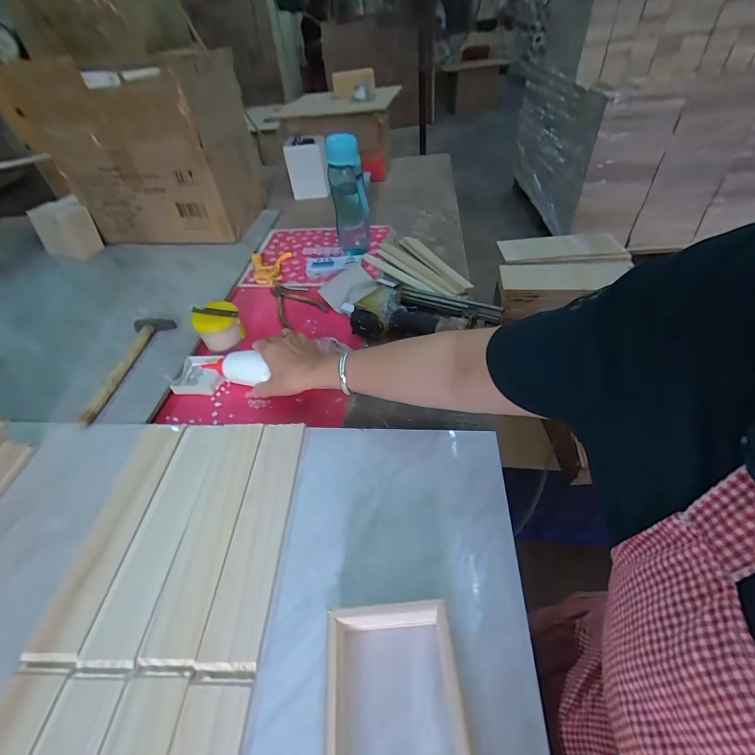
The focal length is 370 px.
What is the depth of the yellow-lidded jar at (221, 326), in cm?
67.9
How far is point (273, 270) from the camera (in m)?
0.85
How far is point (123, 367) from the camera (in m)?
0.62
